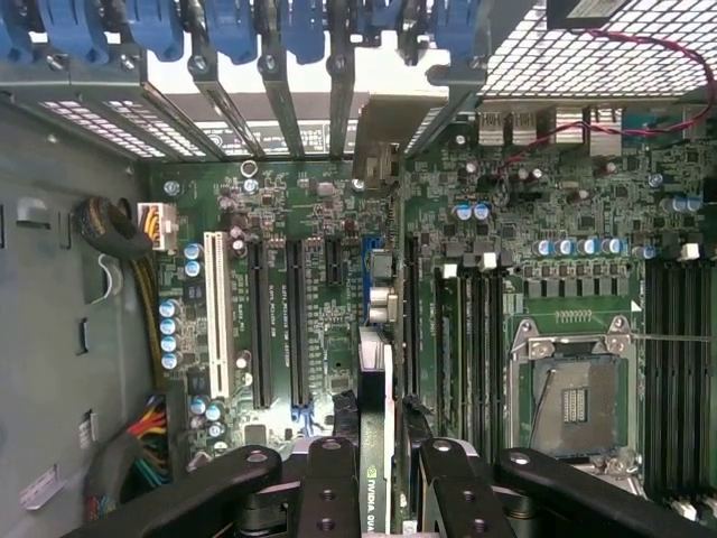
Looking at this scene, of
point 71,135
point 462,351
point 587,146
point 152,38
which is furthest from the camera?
point 462,351

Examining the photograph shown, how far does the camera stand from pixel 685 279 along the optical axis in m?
0.250

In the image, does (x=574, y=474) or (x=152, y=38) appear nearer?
(x=574, y=474)

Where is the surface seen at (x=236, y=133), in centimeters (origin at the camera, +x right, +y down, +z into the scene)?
(-5.2, -6.1, 19.0)

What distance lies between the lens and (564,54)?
15.9 centimetres

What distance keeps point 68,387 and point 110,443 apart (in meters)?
0.033

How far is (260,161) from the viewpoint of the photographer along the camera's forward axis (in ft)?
0.779

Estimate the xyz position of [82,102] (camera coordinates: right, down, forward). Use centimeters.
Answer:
(-8.9, -5.5, 14.1)

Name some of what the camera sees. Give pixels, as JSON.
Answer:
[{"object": "gpu", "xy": [373, 336]}]

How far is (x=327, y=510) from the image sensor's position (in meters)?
0.079

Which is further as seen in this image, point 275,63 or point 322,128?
point 322,128

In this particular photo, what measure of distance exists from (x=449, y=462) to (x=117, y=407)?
0.168 m

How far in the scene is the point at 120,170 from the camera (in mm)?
211

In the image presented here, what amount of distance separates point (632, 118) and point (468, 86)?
15.0 centimetres

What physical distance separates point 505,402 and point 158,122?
0.731 ft

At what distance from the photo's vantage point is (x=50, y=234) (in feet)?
0.526

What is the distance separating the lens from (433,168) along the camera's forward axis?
243mm

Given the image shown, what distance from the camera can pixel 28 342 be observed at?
0.147 meters
